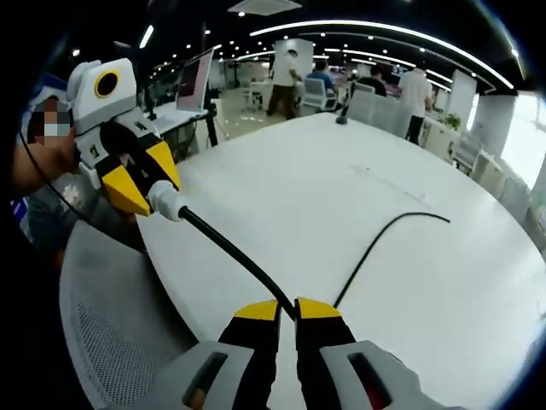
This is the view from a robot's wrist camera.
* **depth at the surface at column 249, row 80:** 4.336 meters.
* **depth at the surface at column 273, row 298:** 0.244 meters.
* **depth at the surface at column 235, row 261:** 0.289 meters.
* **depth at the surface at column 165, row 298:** 0.242 meters.
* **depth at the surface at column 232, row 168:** 0.507 meters.
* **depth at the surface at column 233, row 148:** 0.616 meters.
